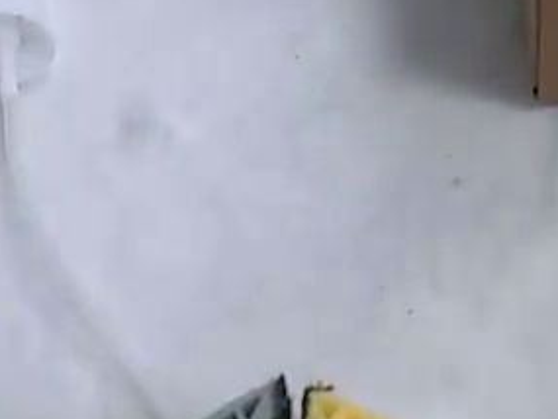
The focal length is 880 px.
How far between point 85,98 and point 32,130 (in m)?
0.017

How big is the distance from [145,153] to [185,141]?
0.011 metres

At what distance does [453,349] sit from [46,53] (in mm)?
142

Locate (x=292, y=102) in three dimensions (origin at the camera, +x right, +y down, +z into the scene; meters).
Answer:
(0.004, -0.029, 0.240)

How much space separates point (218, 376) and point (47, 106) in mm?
94

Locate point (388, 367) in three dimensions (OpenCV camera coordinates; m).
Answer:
(0.025, 0.036, 0.201)

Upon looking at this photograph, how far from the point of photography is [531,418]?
0.621 ft

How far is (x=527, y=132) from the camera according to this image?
222 mm

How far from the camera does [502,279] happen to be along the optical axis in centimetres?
20.6

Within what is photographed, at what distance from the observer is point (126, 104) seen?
249 millimetres

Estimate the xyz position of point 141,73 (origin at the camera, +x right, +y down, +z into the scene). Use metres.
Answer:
(-0.038, -0.038, 0.253)

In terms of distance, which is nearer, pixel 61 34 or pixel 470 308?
pixel 470 308

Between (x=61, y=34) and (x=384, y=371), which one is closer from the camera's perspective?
(x=384, y=371)

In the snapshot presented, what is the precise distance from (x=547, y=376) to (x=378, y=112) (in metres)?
0.082

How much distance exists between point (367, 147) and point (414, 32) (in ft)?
0.124

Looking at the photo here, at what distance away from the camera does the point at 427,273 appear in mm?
210

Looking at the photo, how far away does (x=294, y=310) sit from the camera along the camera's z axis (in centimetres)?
21.2

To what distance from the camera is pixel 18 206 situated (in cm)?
23.7

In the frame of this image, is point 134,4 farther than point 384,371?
Yes

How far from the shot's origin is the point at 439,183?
22.1 centimetres

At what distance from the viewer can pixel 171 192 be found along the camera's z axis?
0.235 m
